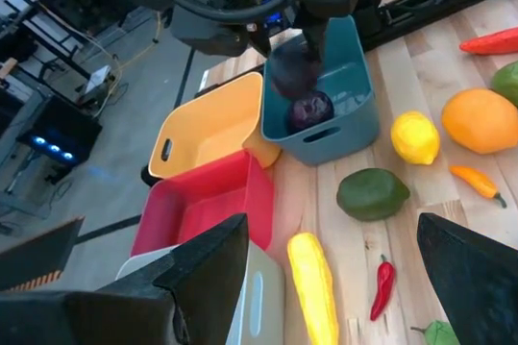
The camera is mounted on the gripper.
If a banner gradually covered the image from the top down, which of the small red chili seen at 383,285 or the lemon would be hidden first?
the lemon
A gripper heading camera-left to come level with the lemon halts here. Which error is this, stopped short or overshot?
overshot
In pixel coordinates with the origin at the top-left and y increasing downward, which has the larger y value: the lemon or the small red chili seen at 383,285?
the small red chili
